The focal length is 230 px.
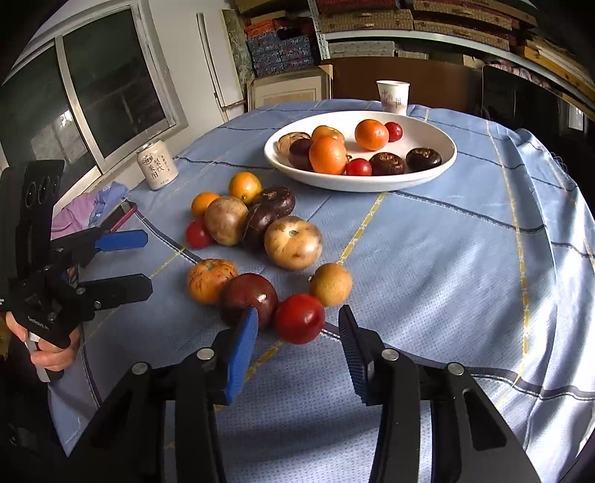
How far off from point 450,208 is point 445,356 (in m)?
0.150

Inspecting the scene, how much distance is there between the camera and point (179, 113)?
43.44 inches

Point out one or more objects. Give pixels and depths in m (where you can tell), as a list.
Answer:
- white plate [442,167]: 0.180 m
- red tomato [299,318]: 0.125 m
- dark red plum [248,300]

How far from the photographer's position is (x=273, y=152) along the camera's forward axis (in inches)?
10.86

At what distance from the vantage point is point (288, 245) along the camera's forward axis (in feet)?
0.527

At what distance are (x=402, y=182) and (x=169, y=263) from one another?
0.243 metres

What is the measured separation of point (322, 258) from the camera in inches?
7.11

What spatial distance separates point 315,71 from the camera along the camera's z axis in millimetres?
1039

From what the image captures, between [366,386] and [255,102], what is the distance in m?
1.719

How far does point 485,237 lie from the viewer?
0.158m

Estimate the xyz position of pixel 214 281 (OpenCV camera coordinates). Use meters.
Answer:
(-0.059, 0.019, 0.150)

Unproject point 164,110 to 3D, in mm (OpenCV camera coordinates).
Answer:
(-839, -895, 1042)

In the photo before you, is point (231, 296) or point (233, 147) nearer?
point (231, 296)

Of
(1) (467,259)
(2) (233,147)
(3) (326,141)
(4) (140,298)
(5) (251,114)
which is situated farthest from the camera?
(5) (251,114)

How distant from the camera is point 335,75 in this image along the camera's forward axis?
103.6cm

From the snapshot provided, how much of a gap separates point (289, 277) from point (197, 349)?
0.290 ft

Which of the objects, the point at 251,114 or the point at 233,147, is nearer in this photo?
the point at 233,147

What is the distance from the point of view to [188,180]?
0.355 meters
